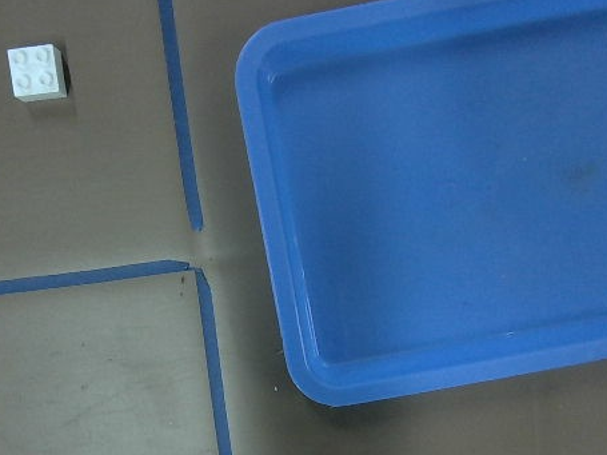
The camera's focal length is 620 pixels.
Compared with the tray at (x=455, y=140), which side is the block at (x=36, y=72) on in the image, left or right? left
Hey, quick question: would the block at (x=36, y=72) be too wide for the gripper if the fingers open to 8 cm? No
